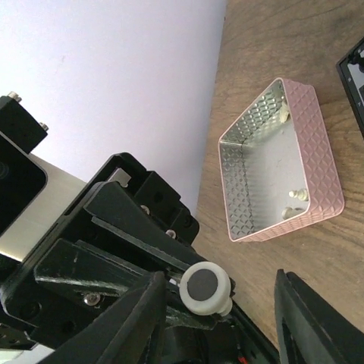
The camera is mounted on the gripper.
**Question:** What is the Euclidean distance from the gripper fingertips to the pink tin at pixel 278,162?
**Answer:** Approximately 344mm.

